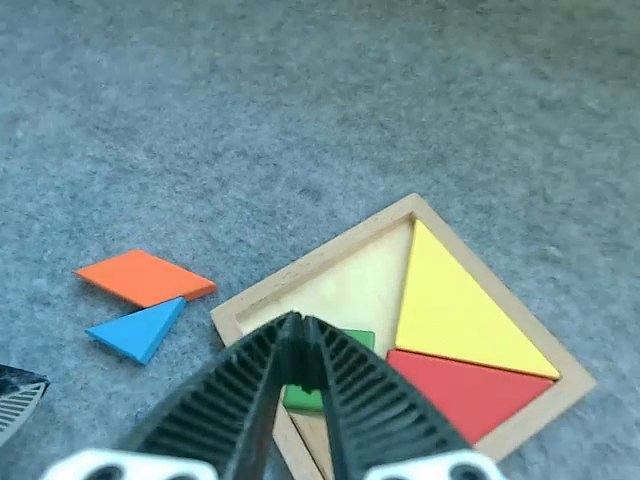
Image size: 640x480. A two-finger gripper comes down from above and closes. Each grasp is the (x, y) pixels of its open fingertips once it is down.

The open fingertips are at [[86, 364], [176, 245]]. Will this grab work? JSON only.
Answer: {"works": true}

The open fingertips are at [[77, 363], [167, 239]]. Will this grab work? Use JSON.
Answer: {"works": true}

